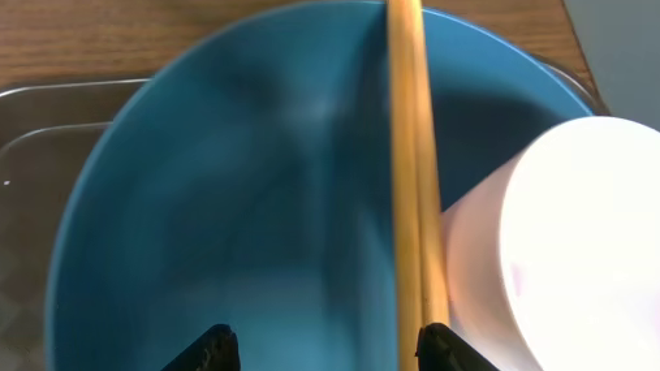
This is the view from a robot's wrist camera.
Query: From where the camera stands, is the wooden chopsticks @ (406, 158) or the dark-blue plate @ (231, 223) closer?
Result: That would be the wooden chopsticks.
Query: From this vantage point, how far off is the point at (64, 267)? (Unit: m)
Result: The depth is 0.115 m.
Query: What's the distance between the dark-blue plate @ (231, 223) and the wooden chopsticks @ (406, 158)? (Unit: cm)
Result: Around 7.6 cm.
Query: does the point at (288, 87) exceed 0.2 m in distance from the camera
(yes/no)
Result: No
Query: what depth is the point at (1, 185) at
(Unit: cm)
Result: 15.6 cm or so.
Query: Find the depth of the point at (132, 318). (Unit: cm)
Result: Its depth is about 13.7 cm.
